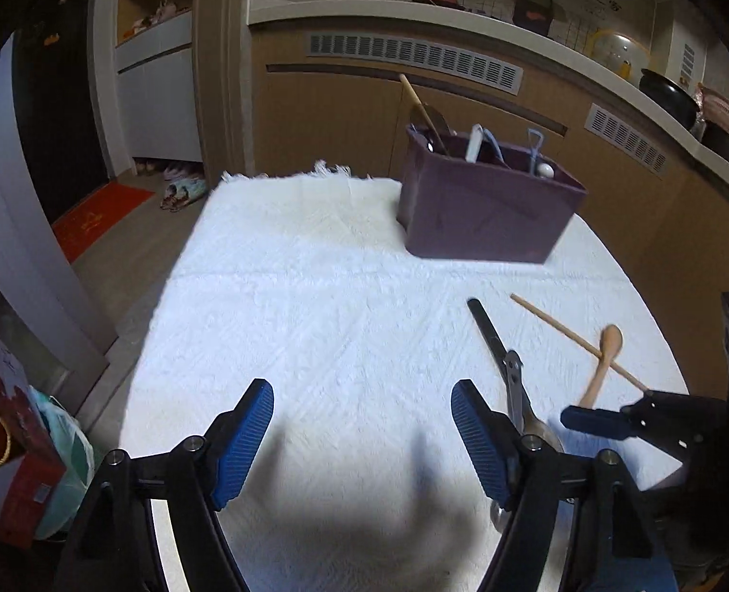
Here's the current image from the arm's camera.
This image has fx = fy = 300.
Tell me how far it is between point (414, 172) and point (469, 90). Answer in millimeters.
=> It's about 578 millimeters.
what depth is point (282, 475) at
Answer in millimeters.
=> 141 millimeters from the camera.
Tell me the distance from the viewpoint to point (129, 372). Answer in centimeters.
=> That's 64.9 centimeters.
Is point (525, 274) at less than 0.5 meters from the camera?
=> yep
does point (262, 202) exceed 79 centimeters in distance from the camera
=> nope
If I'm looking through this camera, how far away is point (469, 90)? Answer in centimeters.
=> Close to 58.6 centimeters.
